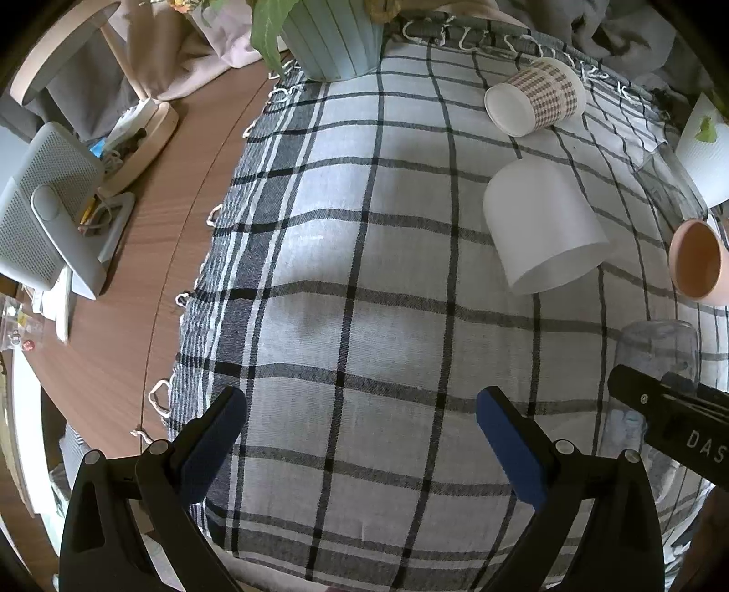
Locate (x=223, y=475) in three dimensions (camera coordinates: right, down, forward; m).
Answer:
(-0.097, 0.116, 0.153)

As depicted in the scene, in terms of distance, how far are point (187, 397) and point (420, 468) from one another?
169 millimetres

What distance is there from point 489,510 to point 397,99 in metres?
0.343

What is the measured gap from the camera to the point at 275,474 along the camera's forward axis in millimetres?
150

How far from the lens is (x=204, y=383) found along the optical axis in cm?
17.2

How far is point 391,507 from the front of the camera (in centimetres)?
13.7

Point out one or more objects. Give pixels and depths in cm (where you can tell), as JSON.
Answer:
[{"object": "round wooden stand", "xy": [156, 135], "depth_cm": 24.6}, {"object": "light-blue flower vase", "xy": [332, 36]}]

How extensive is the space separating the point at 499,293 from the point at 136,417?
1.016 ft

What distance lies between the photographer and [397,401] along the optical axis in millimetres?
153

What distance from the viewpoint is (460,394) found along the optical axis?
14.9 centimetres

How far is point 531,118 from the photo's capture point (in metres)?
0.155

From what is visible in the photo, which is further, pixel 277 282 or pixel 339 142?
pixel 339 142

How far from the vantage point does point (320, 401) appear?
0.159 m

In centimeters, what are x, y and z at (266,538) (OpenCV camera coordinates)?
(-6.6, 16.0, 13.8)

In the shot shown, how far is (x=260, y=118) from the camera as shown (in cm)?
23.8

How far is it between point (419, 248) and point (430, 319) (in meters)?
0.046

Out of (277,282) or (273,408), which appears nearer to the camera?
(273,408)

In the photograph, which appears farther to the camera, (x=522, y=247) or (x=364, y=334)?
(x=364, y=334)
